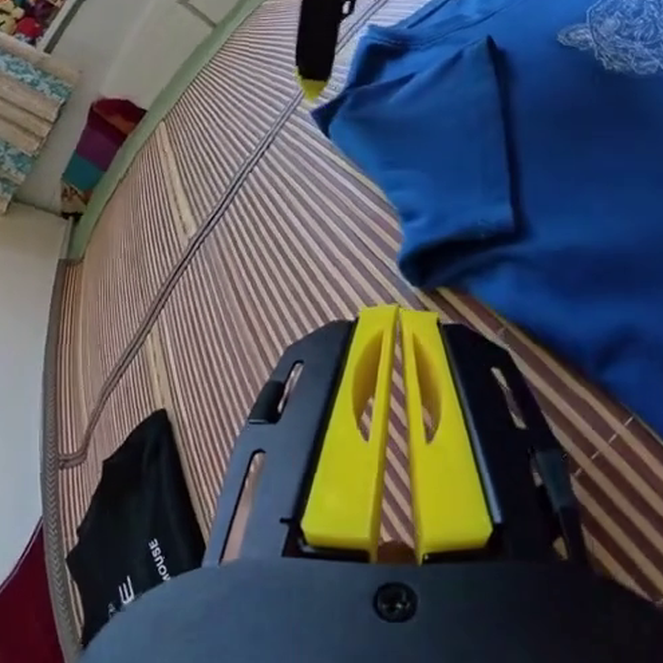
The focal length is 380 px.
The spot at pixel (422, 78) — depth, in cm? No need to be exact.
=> 32 cm
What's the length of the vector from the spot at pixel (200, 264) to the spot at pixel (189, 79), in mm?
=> 1063 mm
